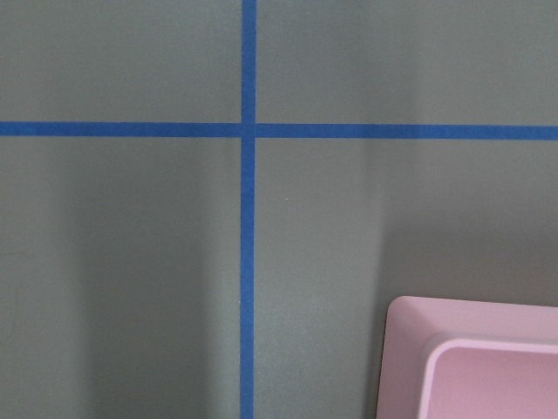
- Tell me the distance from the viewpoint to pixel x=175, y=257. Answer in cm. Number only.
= 29.1
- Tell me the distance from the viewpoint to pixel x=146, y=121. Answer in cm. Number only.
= 28.2
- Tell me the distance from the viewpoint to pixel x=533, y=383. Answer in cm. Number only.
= 29.9
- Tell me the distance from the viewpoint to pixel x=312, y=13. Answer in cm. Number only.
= 27.6
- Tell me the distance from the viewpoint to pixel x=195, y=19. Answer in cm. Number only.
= 27.6
